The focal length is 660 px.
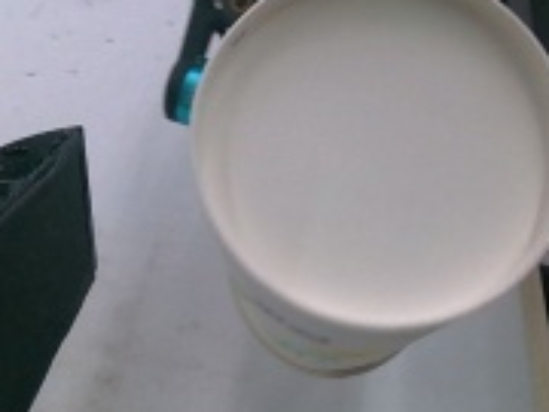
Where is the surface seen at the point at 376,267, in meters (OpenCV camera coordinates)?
(0.015, 0.009, 0.095)

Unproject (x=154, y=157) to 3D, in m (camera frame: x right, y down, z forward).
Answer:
(-0.051, -0.021, 0.283)

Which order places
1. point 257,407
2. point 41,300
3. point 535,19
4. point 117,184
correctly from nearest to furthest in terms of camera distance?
point 41,300, point 535,19, point 257,407, point 117,184

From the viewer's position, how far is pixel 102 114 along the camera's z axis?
11.60 inches

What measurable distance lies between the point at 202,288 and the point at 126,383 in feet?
0.14

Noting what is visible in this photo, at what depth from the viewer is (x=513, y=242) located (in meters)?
0.10

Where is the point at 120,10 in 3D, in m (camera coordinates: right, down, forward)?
(-0.081, -0.103, 0.341)

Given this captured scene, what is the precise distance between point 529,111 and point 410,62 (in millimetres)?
19

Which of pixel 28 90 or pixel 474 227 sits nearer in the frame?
pixel 474 227

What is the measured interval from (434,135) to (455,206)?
1.1 cm

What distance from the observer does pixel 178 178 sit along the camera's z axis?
27.8 centimetres

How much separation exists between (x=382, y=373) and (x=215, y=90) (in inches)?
6.47

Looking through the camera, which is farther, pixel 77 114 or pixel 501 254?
pixel 77 114

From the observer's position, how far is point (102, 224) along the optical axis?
0.26m

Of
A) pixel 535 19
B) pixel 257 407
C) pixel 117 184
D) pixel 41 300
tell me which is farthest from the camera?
pixel 117 184

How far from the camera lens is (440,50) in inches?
3.85

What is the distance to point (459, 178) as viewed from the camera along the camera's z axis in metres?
0.10

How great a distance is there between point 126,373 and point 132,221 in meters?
0.06

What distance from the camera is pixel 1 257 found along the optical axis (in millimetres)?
77

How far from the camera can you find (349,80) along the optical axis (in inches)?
3.84

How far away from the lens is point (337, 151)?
0.319 feet
